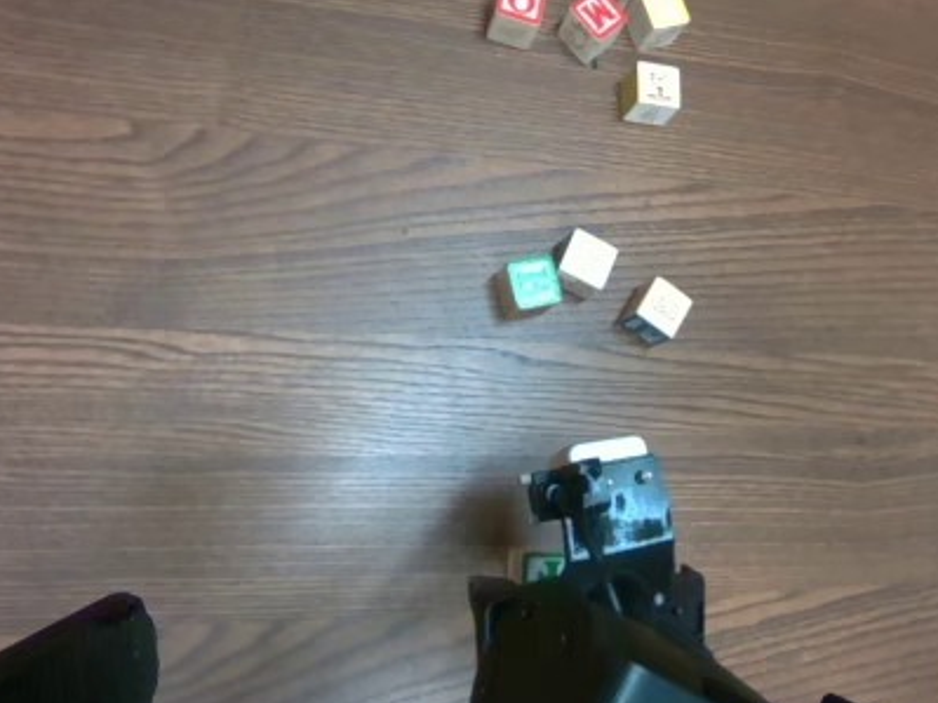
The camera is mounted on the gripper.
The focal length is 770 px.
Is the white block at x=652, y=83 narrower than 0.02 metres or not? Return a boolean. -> False
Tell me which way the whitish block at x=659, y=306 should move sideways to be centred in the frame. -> Left.
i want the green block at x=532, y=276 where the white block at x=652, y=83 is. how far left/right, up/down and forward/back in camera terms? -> Right 0.079 metres, up 0.134 metres and forward 0.045 metres.
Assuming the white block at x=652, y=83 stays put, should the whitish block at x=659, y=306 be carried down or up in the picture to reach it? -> Up.
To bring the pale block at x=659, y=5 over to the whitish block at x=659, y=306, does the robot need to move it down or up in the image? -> Down.
